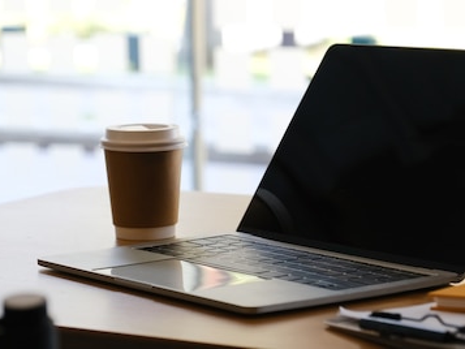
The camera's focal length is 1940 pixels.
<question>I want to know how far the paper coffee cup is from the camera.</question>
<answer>196 cm</answer>
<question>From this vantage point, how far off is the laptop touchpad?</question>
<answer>174 cm</answer>
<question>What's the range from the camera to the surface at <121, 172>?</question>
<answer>197 cm</answer>
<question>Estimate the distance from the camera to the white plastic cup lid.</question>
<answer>195 cm</answer>
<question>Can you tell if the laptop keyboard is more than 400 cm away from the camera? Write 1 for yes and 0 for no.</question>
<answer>0</answer>
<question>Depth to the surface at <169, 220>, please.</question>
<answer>196 cm</answer>
